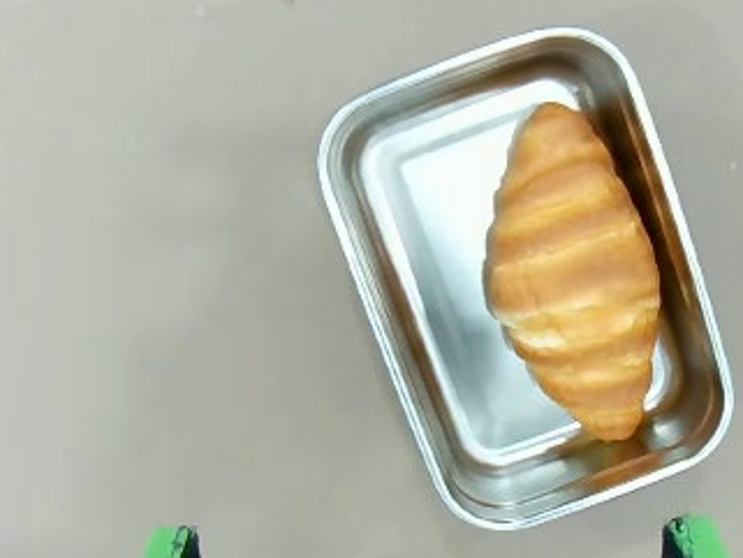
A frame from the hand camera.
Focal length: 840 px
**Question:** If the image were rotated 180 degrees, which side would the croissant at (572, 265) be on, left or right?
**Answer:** Left.

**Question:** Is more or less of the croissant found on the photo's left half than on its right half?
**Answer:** Less.

